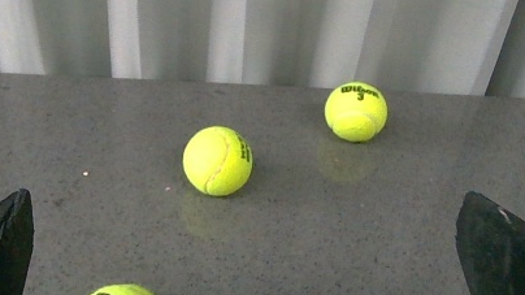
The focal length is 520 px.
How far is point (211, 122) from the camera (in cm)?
62.7
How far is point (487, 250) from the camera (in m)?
0.090
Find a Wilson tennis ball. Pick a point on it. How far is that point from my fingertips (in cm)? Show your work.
Where the fingertips would meet: at (238, 213), depth ≈ 10.2 cm
Wilson tennis ball: at (356, 105), depth ≈ 57.4 cm
Forward = object depth - fingertip depth = 57.4 - 10.2 = 47.2 cm
Right of the fingertips ≈ 17.2 cm
Down from the fingertips ≈ -1.9 cm
Total distance = √(forward² + right² + down²) = √(47.2² + 17.2² + (-1.9)²) = 50.3 cm
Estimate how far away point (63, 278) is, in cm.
41.5
